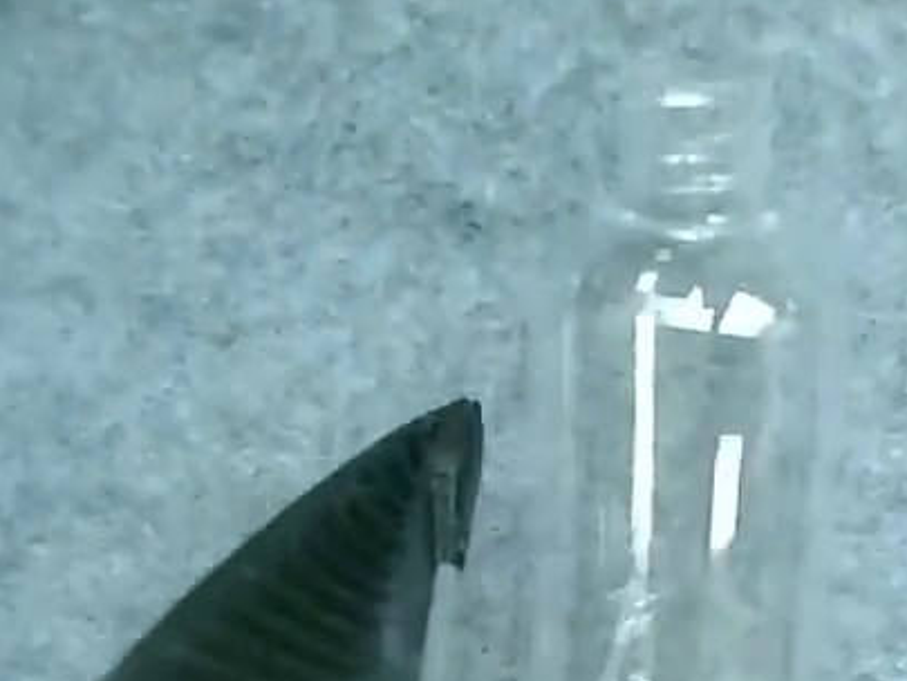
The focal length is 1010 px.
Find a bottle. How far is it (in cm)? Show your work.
Pixel: (684, 384)
Opposite edges: (547, 414), (829, 414)
Size in the image = 829 - 547 = 282 px
Actual size ≈ 4.4 cm
Distance = focal length * actual size / size in the image = 1010 * 4.4 / 282 = 15.8 cm
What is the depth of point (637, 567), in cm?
16.5
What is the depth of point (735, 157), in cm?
14.5
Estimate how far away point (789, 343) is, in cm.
15.4
